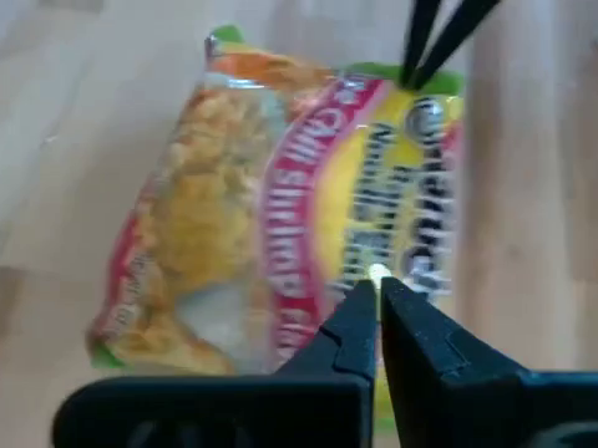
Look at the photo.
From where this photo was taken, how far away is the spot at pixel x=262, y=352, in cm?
I'd say 12.4 cm.

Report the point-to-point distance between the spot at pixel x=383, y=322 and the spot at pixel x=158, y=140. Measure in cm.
Around 13.3 cm.

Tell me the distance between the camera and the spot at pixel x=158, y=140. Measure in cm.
The depth is 17.9 cm.

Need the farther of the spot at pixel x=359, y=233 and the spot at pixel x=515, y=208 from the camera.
My answer is the spot at pixel x=515, y=208.

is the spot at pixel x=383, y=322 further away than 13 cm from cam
nope

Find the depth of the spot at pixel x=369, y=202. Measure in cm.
I'd estimate 13.0 cm.

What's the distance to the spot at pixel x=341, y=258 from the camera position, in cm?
Approximately 12.3 cm.

